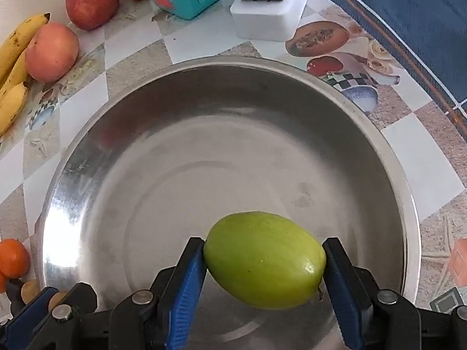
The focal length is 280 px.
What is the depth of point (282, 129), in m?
0.170
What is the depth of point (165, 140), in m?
0.188
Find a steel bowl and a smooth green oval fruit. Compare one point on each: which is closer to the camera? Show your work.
Steel bowl: pixel (213, 138), depth ≈ 18.3 cm
Smooth green oval fruit: pixel (261, 257), depth ≈ 9.6 cm
Compare the depths: 9.6 < 18.3
Closer to the camera: smooth green oval fruit
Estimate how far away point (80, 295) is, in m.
0.114
